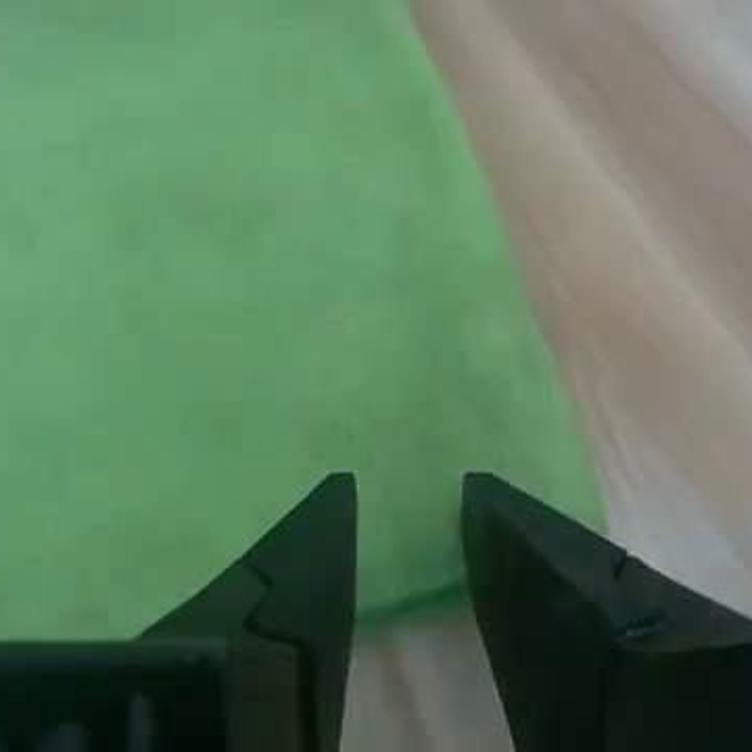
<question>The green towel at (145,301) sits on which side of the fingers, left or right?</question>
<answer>left</answer>
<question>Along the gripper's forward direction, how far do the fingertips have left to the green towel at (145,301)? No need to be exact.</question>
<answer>roughly 2 inches</answer>
